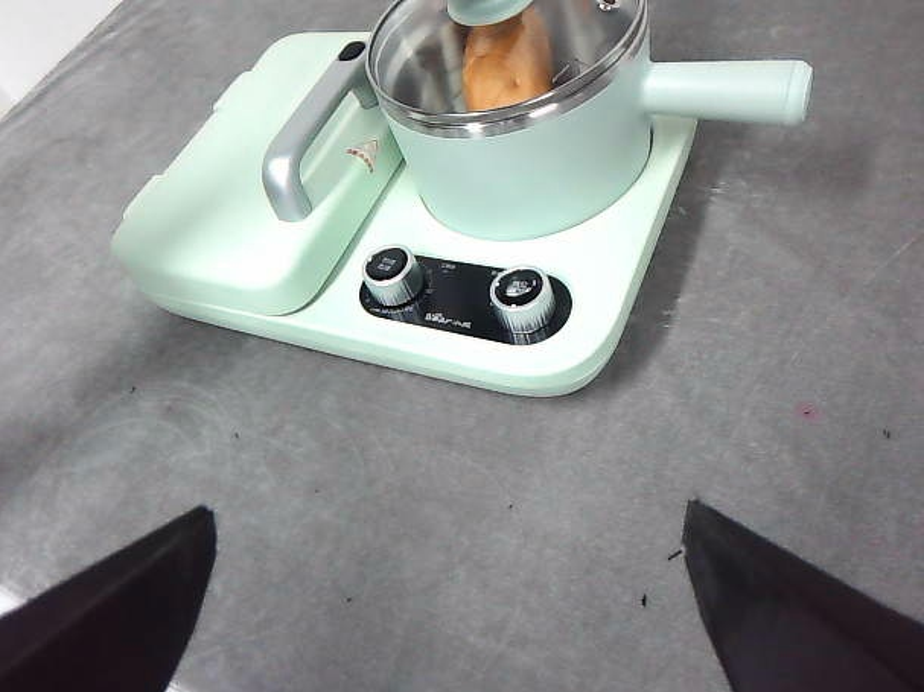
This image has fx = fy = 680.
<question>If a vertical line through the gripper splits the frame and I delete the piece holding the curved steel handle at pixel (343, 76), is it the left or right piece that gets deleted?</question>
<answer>left</answer>
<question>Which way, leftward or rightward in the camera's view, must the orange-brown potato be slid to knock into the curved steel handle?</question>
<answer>leftward</answer>
